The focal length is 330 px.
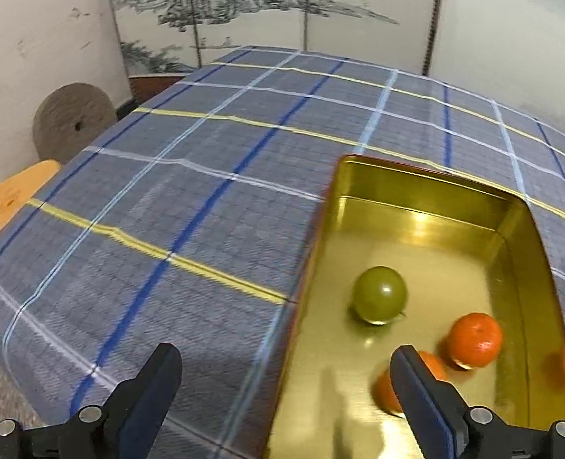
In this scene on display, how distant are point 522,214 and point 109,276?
35.3 cm

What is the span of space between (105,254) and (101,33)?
1639 mm

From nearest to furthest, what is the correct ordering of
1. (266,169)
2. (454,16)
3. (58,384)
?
(58,384) < (266,169) < (454,16)

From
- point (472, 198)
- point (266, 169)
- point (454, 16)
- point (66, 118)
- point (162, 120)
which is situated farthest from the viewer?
point (66, 118)

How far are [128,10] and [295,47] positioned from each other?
0.879 m

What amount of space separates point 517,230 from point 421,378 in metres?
0.227

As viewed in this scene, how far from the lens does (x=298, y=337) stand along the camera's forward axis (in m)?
0.200

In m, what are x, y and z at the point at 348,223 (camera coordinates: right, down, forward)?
(0.055, -0.006, 0.269)

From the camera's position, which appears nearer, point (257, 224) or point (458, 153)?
point (257, 224)

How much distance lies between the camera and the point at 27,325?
200mm

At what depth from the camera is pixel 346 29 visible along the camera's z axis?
923mm

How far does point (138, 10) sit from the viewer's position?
1.171m

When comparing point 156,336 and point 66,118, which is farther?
point 66,118

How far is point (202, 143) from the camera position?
14.27 inches

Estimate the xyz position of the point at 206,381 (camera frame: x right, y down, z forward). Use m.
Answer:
(-0.047, 0.093, 0.181)

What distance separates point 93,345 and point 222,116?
0.321m

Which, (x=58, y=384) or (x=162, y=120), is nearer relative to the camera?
(x=58, y=384)

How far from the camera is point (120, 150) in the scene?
1.200 feet

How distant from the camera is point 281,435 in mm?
157

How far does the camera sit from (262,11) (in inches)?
41.01

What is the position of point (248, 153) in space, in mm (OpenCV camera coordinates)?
(-36, -83, 346)

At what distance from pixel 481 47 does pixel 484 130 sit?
1.679 feet

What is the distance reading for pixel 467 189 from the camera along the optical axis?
245 millimetres
